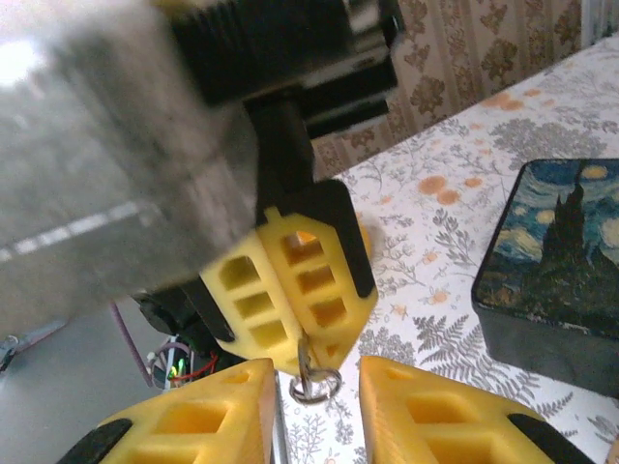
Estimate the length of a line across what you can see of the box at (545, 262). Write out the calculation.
Real span ≈ 19.2 cm
Edge pixels: (545, 159), (545, 374)
Apparent span = 374 − 159 = 215 px
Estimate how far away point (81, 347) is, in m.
0.62
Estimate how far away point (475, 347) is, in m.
0.34
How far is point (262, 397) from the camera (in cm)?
7.4
